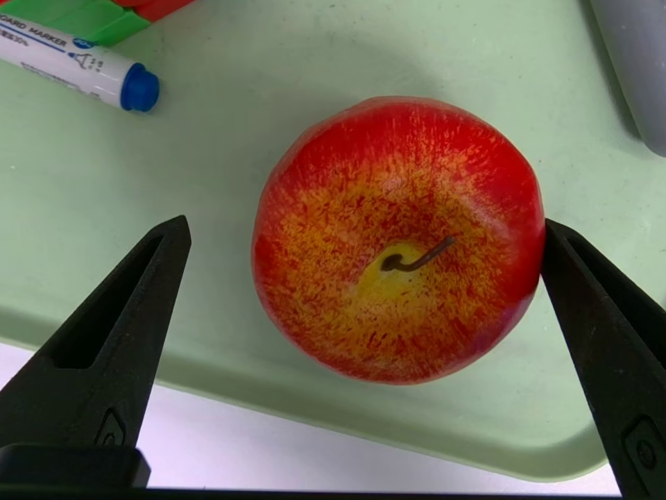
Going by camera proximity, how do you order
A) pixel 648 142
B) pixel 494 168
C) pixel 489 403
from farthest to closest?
pixel 489 403, pixel 648 142, pixel 494 168

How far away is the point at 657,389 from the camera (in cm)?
7.2

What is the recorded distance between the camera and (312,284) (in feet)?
0.35

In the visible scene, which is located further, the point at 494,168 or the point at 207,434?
the point at 207,434

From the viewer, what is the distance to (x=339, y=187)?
0.10m

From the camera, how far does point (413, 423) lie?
197 millimetres

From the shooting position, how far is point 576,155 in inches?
6.53

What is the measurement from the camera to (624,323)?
0.08 meters

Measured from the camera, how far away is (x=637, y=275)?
0.592 ft

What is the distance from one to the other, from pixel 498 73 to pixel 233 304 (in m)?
0.13

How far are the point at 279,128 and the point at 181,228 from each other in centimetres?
6.3

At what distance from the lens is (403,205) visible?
9.9cm

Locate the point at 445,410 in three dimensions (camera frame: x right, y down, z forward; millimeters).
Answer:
(48, 69, 196)

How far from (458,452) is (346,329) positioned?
0.399 feet

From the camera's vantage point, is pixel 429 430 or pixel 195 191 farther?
pixel 429 430

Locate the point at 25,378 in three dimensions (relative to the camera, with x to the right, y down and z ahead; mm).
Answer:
(-48, 20, 68)

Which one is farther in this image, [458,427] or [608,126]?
[458,427]

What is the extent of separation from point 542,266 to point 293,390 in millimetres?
118

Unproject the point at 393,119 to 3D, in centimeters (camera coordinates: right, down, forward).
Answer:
(1.3, -2.8, 9.9)

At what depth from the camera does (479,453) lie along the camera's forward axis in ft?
0.65

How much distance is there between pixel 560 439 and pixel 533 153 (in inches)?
5.07

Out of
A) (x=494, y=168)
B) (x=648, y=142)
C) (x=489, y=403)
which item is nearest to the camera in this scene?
(x=494, y=168)

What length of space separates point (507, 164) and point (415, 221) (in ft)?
0.08
